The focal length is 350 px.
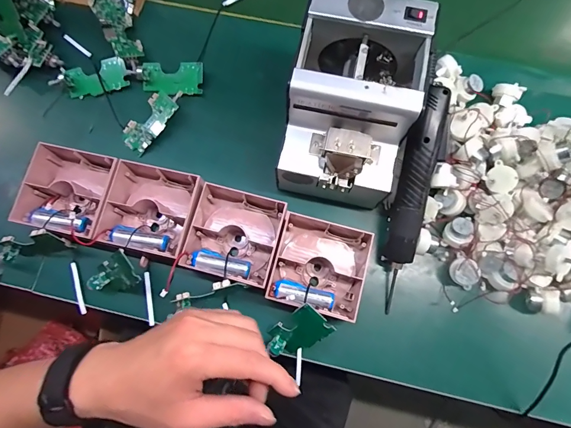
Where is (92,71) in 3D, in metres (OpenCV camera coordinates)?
(-0.266, -0.195, 0.480)

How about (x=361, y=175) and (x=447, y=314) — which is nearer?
(x=361, y=175)

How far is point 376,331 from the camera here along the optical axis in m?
0.432

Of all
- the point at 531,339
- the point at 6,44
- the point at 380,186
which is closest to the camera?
the point at 380,186

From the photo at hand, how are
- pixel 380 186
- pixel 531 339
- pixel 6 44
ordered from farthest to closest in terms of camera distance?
pixel 6 44, pixel 531 339, pixel 380 186

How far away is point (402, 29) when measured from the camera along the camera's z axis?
0.341 meters

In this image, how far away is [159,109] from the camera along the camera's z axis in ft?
1.511

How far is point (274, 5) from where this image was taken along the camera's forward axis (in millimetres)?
535

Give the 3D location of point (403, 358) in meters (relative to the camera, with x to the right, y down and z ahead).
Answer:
(0.143, 0.177, 0.437)

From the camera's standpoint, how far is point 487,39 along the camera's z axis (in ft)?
2.169

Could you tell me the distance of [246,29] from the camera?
20.07 inches

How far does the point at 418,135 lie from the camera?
15.38 inches

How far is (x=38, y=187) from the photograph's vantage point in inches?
16.11

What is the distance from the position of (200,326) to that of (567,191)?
1.442 feet

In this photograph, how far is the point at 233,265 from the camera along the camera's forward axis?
0.407 metres

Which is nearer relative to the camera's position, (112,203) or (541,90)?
(112,203)

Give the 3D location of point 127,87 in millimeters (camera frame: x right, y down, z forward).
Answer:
(-218, -175, 483)

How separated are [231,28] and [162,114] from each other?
0.172 metres

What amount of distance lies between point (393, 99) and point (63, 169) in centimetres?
42.0

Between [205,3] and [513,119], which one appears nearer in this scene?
[513,119]

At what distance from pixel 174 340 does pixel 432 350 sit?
1.086 feet

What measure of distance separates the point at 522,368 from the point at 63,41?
0.727m

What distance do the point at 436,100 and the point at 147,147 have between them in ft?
1.164
